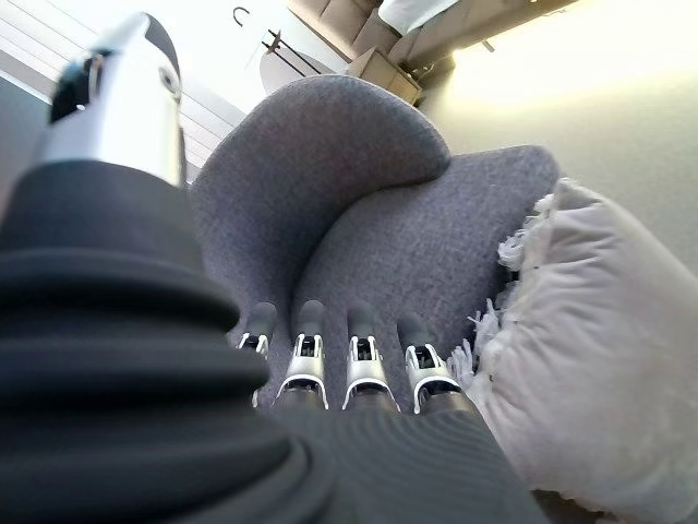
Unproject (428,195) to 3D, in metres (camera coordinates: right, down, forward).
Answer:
(0.208, -0.090, 0.687)

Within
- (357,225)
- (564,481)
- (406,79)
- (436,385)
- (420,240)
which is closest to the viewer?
(436,385)

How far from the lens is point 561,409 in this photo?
39.1 cm

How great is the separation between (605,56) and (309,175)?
0.954 m

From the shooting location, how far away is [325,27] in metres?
1.971

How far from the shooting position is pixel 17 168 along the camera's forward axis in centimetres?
88.3

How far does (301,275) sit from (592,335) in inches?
27.03

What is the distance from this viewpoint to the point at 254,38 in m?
1.906

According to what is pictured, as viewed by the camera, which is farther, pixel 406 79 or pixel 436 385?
pixel 406 79

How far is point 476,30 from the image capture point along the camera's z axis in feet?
4.518

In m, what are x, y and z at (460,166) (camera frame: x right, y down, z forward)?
(0.265, -0.145, 0.669)

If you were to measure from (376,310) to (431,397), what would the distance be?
515 millimetres

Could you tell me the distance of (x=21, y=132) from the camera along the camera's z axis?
0.885 m

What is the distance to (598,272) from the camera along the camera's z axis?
0.416 meters

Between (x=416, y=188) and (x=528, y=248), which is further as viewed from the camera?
(x=416, y=188)

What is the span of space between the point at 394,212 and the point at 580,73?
851 millimetres

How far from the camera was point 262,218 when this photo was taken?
98.7 cm

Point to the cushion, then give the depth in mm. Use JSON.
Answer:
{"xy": [593, 348], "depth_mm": 398}
